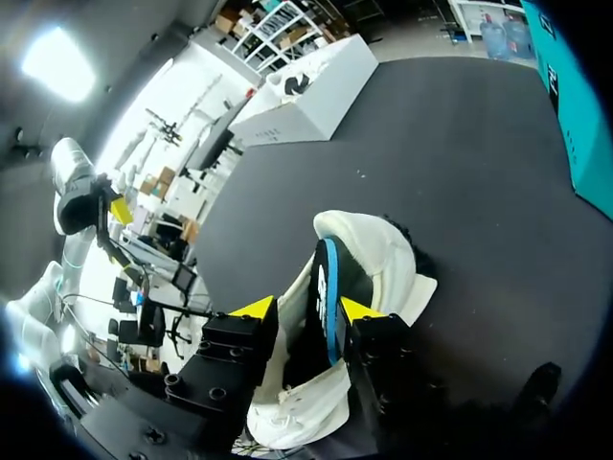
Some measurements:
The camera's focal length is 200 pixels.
Input: What is the true 3D distance from the point at (336, 249) to the point at (212, 188)?
Output: 3.343 meters.
Input: How far is the matt dark insole located at (328, 288) from me, looking through this camera?
Output: 0.107 meters.
Input: Tell me how far into the scene the point at (203, 357) sits, measured from the camera.
Output: 0.060 meters.
Input: Give the depth of the point at (136, 241) relative to the camera.
Output: 1.402 meters.
Input: Is the separation between the point at (212, 188) and the camera under 2 meters? Answer yes or no.
Output: No.
Input: What distance is the point at (196, 103) from the camera at?
Output: 2.828 meters.
Input: Say whether the point at (455, 246) sits closer to the lens than the point at (336, 249) does. Answer yes or no.
Output: No.
Input: What's the depth of the point at (240, 241) in this frame?
Output: 0.406 meters.
